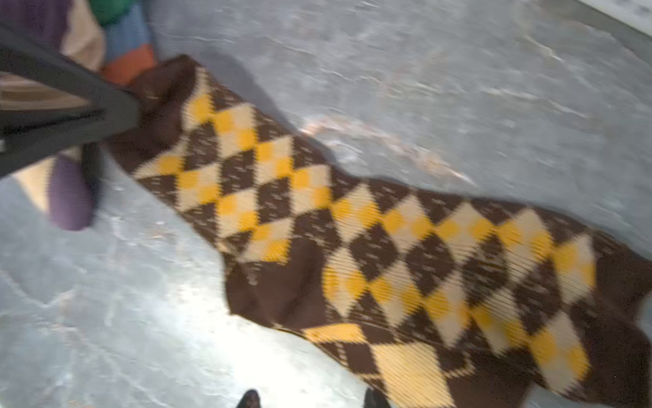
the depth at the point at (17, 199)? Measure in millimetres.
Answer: The point at (17, 199) is at a depth of 230 mm.
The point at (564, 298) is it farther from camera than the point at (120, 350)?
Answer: No
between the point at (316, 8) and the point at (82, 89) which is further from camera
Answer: Between the point at (316, 8) and the point at (82, 89), the greater distance from the camera belongs to the point at (316, 8).
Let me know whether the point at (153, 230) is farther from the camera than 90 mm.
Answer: Yes
